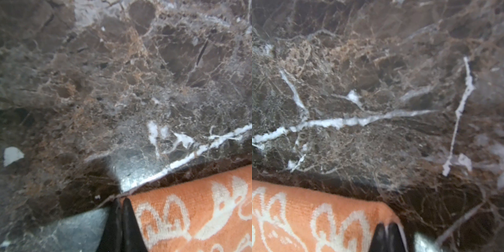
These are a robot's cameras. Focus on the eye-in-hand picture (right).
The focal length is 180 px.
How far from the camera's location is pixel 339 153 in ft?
0.389

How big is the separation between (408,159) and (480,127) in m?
0.039

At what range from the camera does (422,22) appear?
9.2 cm

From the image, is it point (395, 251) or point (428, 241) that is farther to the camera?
point (428, 241)

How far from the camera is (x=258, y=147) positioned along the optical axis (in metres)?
0.152

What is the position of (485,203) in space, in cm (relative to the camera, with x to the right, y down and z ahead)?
(5.3, 3.6, 8.4)

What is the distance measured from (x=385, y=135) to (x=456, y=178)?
0.044 meters

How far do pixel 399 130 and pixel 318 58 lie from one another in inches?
2.77

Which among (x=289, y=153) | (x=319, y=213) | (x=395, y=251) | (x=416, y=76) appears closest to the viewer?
(x=395, y=251)

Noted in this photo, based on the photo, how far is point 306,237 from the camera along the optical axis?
123mm

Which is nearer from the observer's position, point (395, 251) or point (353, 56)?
point (395, 251)

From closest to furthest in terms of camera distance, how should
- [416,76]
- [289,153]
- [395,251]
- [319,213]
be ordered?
[395,251] → [416,76] → [319,213] → [289,153]

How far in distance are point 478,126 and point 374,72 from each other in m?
0.062

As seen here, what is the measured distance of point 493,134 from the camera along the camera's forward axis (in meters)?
0.081

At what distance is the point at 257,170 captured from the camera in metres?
0.155

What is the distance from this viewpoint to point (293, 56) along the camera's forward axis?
0.426ft

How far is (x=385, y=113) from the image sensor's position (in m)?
0.103

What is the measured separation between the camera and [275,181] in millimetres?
146

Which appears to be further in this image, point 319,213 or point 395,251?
point 319,213

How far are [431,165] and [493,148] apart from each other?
0.030m

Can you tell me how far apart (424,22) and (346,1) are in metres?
0.050

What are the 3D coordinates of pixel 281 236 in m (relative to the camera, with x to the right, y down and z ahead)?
(-0.073, 0.078, 0.136)

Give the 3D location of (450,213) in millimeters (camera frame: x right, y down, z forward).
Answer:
(38, 43, 91)
